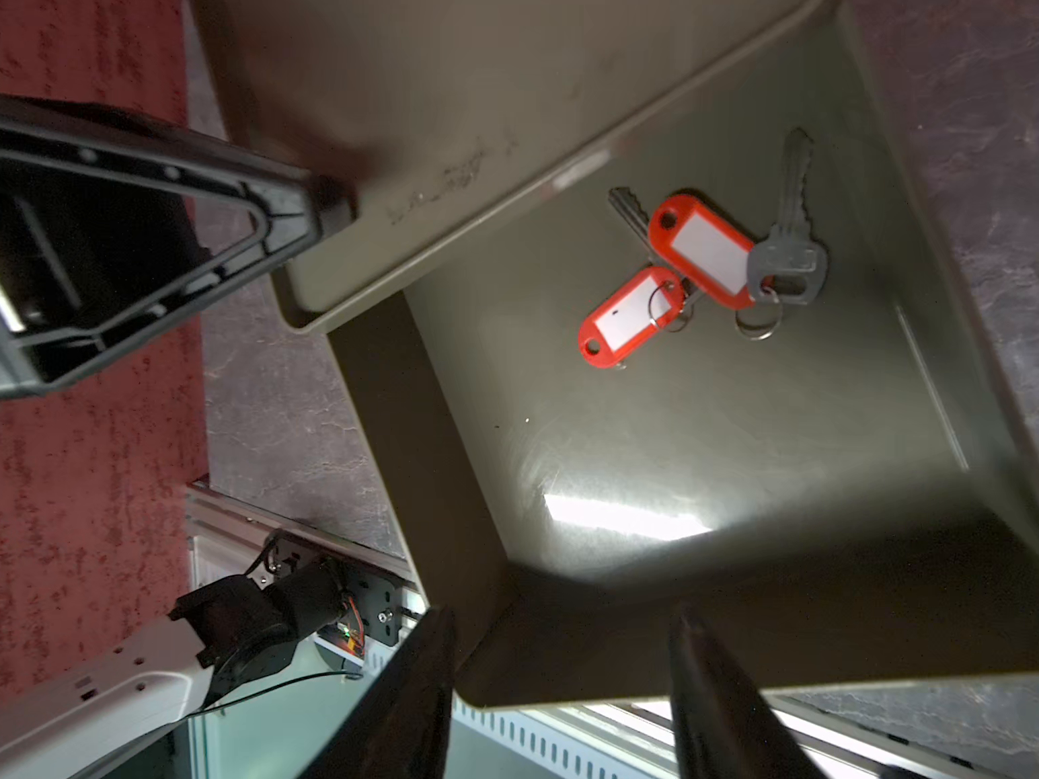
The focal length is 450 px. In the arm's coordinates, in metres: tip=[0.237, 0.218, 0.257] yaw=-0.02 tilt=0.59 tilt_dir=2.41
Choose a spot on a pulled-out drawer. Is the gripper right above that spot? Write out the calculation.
Pulled-out drawer: at (614, 437)
Where the gripper would land: (671, 485)
Error right in the image ≈ -0.024 m
Error up in the image ≈ 0.017 m
Image right, in the arm's axes = (cos(yaw), sin(yaw)) = (cos(-0.02), sin(-0.02)) = (1.000, -0.020)
Image up, in the arm's axes = (-sin(yaw), cos(yaw)) = (0.020, 1.000)
Move = error right × image right + error up × image up = -0.024 × (1.000, -0.020) + 0.017 × (0.020, 1.000) = (-0.024, 0.017) m
Goal = tip + move = (0.237, 0.218) + (-0.024, 0.017) = (0.213, 0.235) m
Length of the move = √((-0.024)² + 0.017²) = 0.029 m
Lined up (within 0.02 m)? 0.029 ≥ 0.02, so no
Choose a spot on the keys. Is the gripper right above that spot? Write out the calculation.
Keys: at (703, 255)
Where the gripper would land: (671, 485)
Error right in the image ≈ 0.011 m
Error up in the image ≈ 0.086 m
Image right, in the arm's axes = (cos(yaw), sin(yaw)) = (cos(-0.02), sin(-0.02)) = (1.000, -0.020)
Image up, in the arm's axes = (-sin(yaw), cos(yaw)) = (0.020, 1.000)
Move = error right × image right + error up × image up = 0.011 × (1.000, -0.020) + 0.086 × (0.020, 1.000) = (0.013, 0.086) m
Goal = tip + move = (0.237, 0.218) + (0.013, 0.086) = (0.250, 0.304) m
Length of the move = √(0.013² + 0.086²) = 0.087 m
Lined up (within 0.02 m)? 0.087 ≥ 0.02, so no
